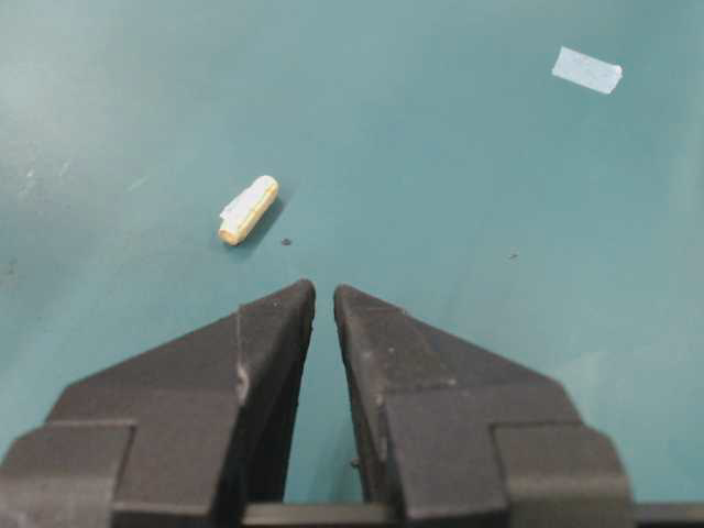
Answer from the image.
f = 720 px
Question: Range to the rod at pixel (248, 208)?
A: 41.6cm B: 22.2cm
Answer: B

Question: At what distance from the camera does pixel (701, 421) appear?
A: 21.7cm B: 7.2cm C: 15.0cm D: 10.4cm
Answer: A

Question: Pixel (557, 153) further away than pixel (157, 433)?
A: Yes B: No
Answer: A

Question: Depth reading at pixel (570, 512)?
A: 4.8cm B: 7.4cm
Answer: B

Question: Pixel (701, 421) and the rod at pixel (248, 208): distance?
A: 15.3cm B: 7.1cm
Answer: A

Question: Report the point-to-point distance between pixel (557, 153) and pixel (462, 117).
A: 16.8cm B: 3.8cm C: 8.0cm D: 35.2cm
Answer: B

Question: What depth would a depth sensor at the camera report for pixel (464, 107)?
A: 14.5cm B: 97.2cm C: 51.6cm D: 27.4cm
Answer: D

